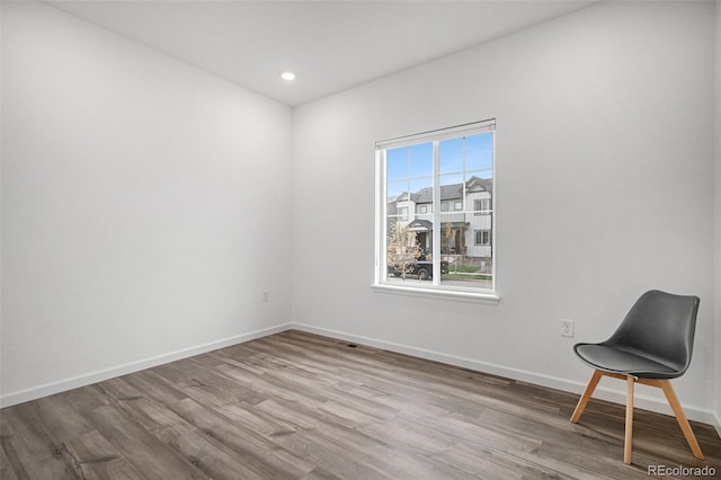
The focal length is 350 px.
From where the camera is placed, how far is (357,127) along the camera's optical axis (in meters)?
3.81

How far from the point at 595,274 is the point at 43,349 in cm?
398

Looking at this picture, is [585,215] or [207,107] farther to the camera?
[207,107]

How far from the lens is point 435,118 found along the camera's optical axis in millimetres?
3256

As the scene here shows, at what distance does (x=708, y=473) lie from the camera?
1674 mm

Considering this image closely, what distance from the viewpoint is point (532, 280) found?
273cm

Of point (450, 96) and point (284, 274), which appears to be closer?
point (450, 96)

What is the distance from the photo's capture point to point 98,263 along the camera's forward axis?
9.05ft

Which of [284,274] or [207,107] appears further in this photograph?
[284,274]

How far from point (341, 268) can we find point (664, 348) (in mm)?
2762

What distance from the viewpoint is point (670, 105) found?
2.25 meters

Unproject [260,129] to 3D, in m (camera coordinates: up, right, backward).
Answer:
(1.29, -1.16, -4.04)

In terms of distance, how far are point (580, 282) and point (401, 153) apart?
202cm

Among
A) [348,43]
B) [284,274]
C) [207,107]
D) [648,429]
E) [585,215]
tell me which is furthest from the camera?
[284,274]

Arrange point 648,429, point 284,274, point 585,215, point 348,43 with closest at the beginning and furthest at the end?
1. point 648,429
2. point 585,215
3. point 348,43
4. point 284,274

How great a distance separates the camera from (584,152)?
2529 millimetres

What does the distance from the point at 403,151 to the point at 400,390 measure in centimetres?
229

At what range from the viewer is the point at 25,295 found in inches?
95.0

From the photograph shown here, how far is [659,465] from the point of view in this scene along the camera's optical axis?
1727mm

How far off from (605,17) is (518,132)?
2.96 ft

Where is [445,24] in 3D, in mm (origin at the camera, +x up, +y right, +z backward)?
(1687, 665, -2721)

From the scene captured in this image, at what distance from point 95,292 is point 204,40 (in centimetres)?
226

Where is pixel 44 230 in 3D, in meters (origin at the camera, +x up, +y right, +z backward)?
(0.07, -2.27, -2.50)
